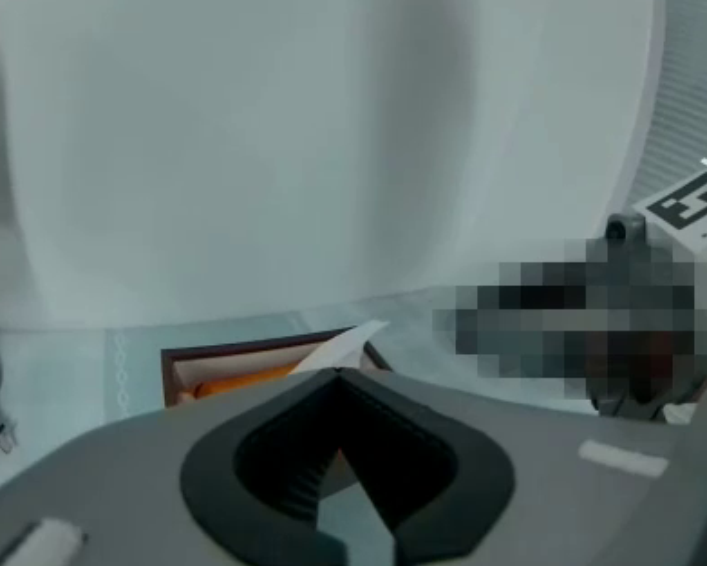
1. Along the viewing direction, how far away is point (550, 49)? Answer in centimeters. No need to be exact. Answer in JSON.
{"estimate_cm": 44}
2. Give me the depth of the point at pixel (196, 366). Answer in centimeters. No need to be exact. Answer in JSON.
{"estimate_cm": 20}
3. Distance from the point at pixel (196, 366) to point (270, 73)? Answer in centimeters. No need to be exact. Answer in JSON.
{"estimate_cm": 30}
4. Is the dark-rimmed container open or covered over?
It is open at the top, with something orange visible inside.
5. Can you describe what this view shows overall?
A grey gripper with dark jaws fills the bottom of the view, over a pale blue-green surface. Beyond it are a dark-rimmed container with something orange inside and a large, smooth whitish object filling most of the background. On the right, a dark object is hidden by pixelation, with part of a black-and-white printed marker above it.
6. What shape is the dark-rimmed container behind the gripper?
Rectangular, with straight edges
